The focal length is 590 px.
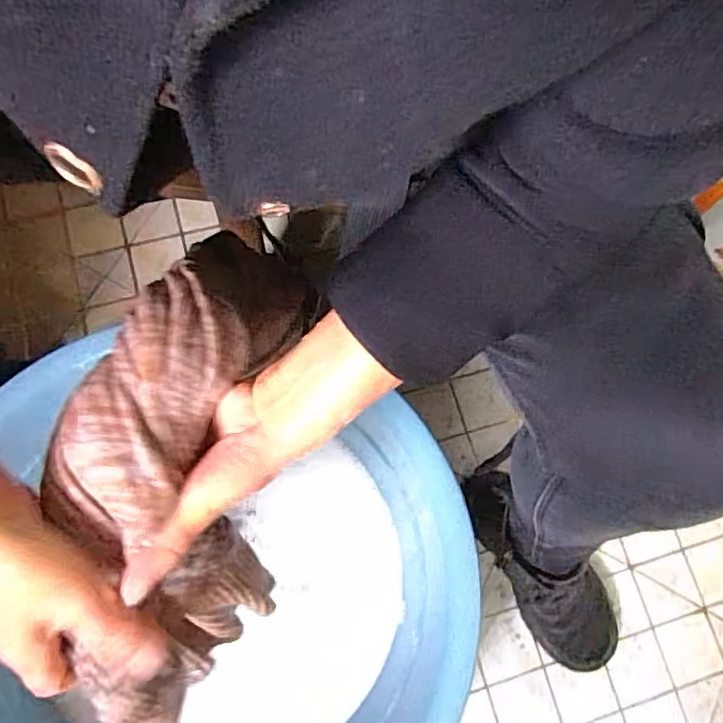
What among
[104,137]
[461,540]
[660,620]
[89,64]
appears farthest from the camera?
[660,620]

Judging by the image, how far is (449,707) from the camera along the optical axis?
0.485 meters

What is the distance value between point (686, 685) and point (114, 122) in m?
0.796

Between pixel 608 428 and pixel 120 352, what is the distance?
0.258 m

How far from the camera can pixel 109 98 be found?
0.671 ft

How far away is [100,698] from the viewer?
31.1 cm

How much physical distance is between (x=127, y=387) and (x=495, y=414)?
0.522m

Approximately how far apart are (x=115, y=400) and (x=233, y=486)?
2.92 inches

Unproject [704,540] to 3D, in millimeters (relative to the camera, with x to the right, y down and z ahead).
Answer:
(418, 218, 705)

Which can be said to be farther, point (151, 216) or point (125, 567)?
point (151, 216)

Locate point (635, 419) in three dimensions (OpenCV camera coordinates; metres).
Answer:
(0.138, 0.029, 0.294)

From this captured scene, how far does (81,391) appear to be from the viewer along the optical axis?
0.312m

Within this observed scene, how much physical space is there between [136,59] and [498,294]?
0.604ft

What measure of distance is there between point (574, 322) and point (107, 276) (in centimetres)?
64.7

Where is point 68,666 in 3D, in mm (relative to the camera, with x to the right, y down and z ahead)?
(-157, 164, 324)

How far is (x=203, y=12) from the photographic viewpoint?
14.2cm

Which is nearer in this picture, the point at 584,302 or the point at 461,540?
the point at 584,302

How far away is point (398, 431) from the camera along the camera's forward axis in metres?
0.562

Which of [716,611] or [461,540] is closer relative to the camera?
[461,540]

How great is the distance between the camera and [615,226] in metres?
0.277

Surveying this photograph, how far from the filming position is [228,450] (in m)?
0.326

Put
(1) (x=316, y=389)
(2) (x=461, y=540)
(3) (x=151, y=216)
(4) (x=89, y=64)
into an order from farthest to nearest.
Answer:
1. (3) (x=151, y=216)
2. (2) (x=461, y=540)
3. (1) (x=316, y=389)
4. (4) (x=89, y=64)

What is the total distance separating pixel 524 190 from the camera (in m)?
0.263
